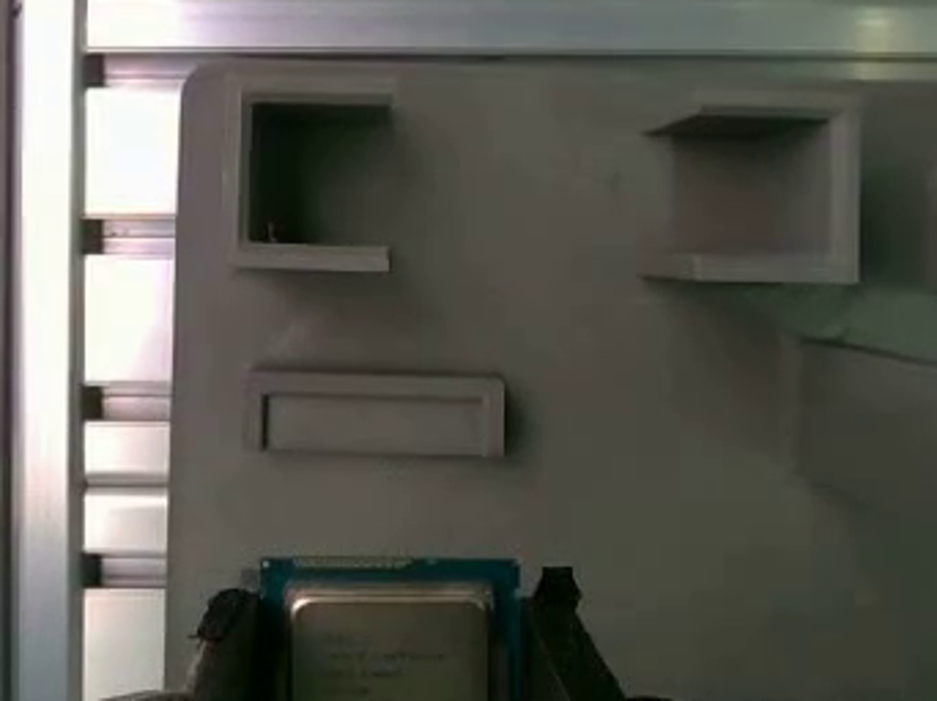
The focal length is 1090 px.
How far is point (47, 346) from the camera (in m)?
0.261
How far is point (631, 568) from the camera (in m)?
0.252
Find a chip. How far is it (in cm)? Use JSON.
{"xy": [398, 672], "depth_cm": 15.1}
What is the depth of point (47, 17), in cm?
26.2
